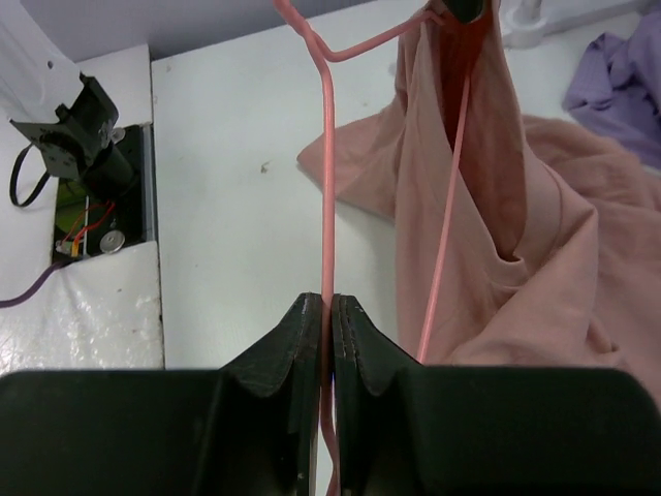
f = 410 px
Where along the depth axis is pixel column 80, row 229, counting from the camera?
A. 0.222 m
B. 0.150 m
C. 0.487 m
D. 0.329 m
C. 0.487 m

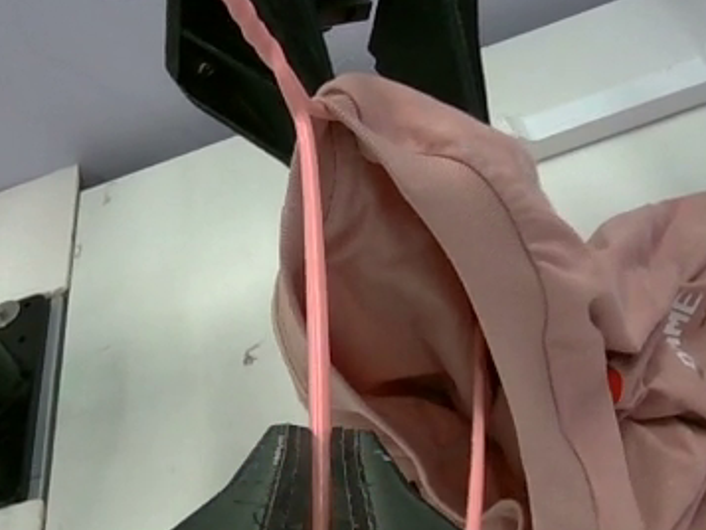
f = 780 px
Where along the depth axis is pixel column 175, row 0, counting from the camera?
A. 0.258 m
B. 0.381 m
A. 0.258 m

